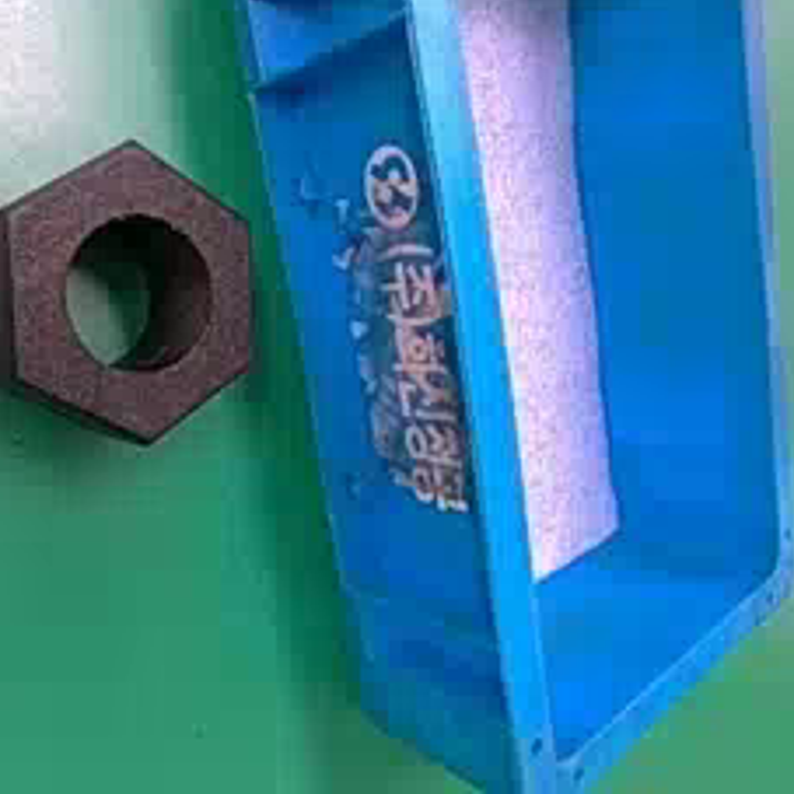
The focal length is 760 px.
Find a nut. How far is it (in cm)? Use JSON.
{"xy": [127, 208], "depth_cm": 24.0}
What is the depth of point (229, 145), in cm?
31.7
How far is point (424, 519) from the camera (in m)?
0.319
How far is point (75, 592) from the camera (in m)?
0.287
